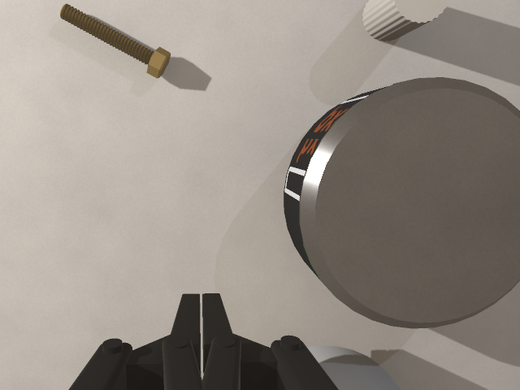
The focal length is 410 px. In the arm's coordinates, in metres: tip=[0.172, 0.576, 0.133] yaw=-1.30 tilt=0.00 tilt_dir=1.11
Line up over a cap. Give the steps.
Cap: at (399, 16)
Where the gripper would land: (201, 283)
Gap right in the picture ~ 0.067 m
Gap up in the picture ~ 0.100 m
Picture right, in the arm's axes = (cos(yaw), sin(yaw)) = (cos(-1.30), sin(-1.30)) = (0.267, -0.964)
Picture up, in the arm's axes = (-sin(yaw), cos(yaw)) = (0.964, 0.267)
Move = gap right * picture right + gap up * picture up = 0.067 * (0.267, -0.964) + 0.100 * (0.964, 0.267) = (0.114, -0.038) m
Target = tip + move = (0.172, 0.576) + (0.114, -0.038) = (0.286, 0.538) m
Distance to move = sqrt(0.114**2 + (-0.038)**2) = 0.120 m
Lined up before moving (within 0.02 m)? 0.120 >= 0.02, so no
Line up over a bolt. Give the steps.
Bolt: at (118, 41)
Where the gripper would land: (201, 283)
Gap right in the picture ~ -0.029 m
Gap up in the picture ~ 0.096 m
Picture right, in the arm's axes = (cos(yaw), sin(yaw)) = (cos(-1.30), sin(-1.30)) = (0.267, -0.964)
Picture up, in the arm's axes = (-sin(yaw), cos(yaw)) = (0.964, 0.267)
Move = gap right * picture right + gap up * picture up = -0.029 * (0.267, -0.964) + 0.096 * (0.964, 0.267) = (0.085, 0.054) m
Target = tip + move = (0.172, 0.576) + (0.085, 0.054) = (0.257, 0.630) m
Distance to move = sqrt(0.085**2 + 0.054**2) = 0.101 m
Lined up before moving (within 0.02 m)? 0.101 >= 0.02, so no
